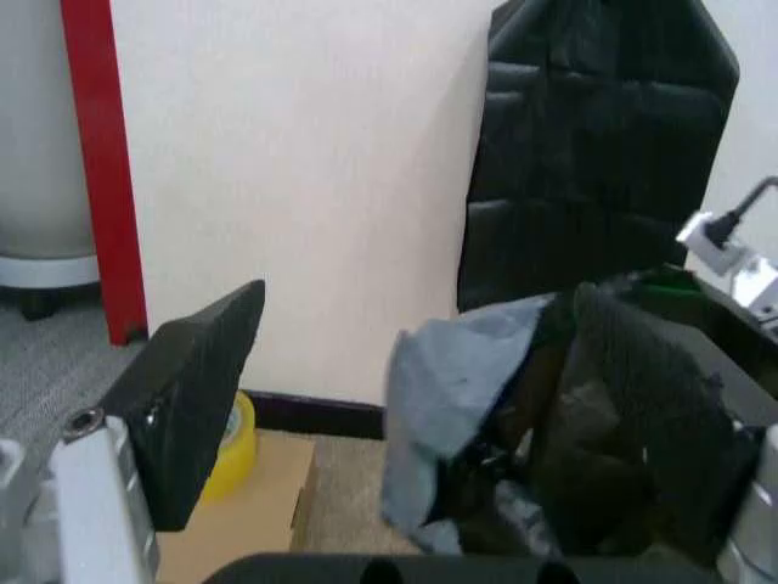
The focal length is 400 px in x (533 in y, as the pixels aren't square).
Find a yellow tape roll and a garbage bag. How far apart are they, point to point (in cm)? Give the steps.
Yellow tape roll: at (236, 456), depth ≈ 49.4 cm
Garbage bag: at (609, 100), depth ≈ 46.2 cm
Difference across the image ≈ 55.6 cm
Depth difference = 49.4 - 46.2 = 3.2 cm
Total distance = sqrt(difference across the image^2 + depth difference^2) = sqrt(55.6^2 + 3.2^2) = 55.7 cm
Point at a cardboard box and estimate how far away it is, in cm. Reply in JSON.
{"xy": [263, 517], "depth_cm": 47.0}
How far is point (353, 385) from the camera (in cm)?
61.5
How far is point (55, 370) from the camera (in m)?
0.744
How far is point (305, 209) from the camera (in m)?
0.546
